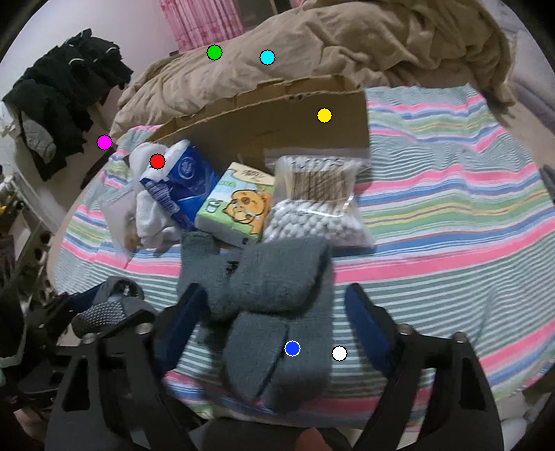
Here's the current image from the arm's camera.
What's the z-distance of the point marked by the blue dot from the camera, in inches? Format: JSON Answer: {"value_in": 3.6}
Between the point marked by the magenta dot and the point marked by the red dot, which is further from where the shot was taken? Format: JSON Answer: {"value": "point marked by the magenta dot"}
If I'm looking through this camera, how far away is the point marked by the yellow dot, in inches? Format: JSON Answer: {"value_in": 5.4}
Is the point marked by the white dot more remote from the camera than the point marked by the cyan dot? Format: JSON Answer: {"value": false}
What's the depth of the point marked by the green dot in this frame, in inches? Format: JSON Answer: {"value_in": 19.9}
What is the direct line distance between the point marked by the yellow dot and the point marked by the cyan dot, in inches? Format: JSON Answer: {"value_in": 12.4}
